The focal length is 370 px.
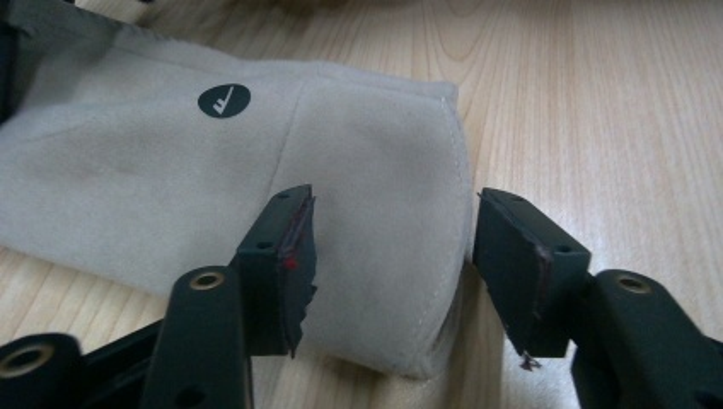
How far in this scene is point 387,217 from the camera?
0.334 feet

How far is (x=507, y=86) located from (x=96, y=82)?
0.166m

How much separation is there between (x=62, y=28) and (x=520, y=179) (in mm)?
197

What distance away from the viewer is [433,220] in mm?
100

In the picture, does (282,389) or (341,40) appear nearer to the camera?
(282,389)

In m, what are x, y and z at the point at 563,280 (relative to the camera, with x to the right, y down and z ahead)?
(0.036, 0.014, 0.066)

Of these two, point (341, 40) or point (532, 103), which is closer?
point (532, 103)

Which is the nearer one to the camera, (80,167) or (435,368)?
(435,368)

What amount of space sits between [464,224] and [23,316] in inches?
5.39

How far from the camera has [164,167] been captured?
120 millimetres

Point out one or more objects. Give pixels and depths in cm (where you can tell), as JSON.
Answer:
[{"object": "round dark logo", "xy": [225, 101]}, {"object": "glove", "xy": [256, 186], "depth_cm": 11.4}]

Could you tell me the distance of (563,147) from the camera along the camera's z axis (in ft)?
0.421

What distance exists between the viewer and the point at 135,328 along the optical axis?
0.344 ft

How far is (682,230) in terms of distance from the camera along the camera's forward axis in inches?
4.33

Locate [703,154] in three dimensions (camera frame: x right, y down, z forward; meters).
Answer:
(0.113, -0.017, 0.122)

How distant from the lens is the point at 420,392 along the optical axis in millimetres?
90

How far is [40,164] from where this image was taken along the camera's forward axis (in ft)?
0.401

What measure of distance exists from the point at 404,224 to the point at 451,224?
0.012 m
